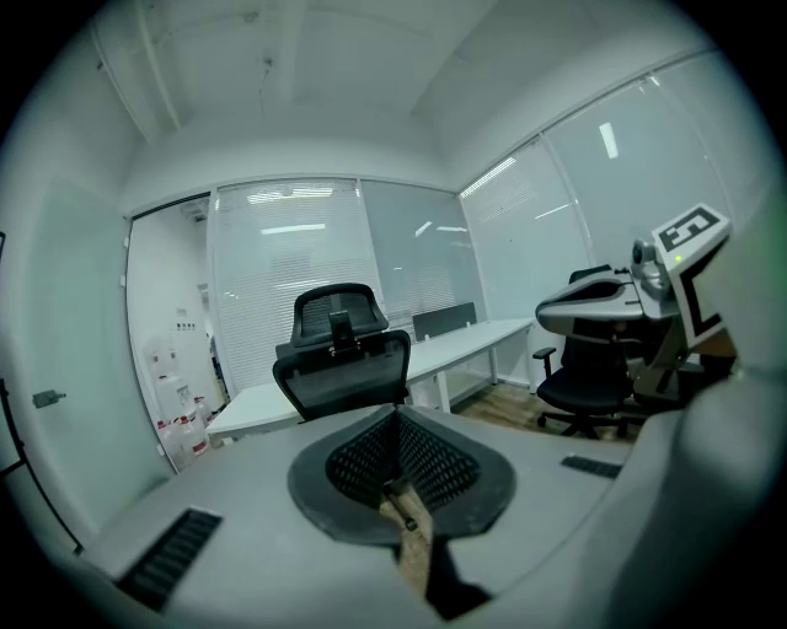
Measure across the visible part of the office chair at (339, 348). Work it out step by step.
Real span: about 48.3 cm
Edge pixels: (276, 360), (408, 336)
Apparent span = sqrt((408 - 276)^2 + (360 - 336)^2) = 134 px
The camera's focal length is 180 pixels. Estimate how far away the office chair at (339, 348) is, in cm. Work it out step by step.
Depth = focal length * real span / apparent span = 180 * 48.3 / 134 = 64.9 cm
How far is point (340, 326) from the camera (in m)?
0.556
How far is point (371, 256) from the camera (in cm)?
159.6
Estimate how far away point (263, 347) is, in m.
1.197
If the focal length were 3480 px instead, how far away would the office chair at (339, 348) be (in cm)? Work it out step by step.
Depth = focal length * real span / apparent span = 3480 * 48.3 / 134 = 1254.4 cm
